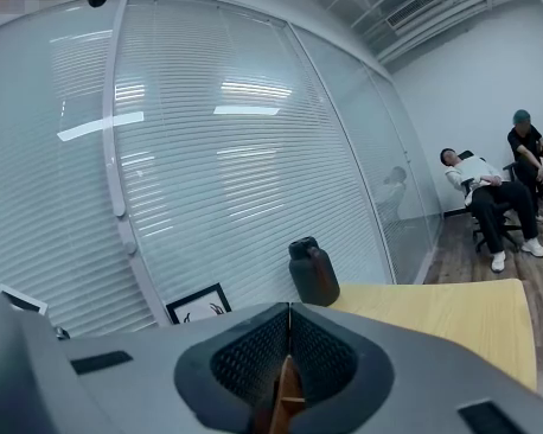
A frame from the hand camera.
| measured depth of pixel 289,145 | 0.72 m |
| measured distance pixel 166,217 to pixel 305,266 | 0.41 m |
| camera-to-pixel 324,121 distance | 0.86 m |
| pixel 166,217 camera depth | 0.47 m |
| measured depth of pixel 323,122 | 0.86 m |
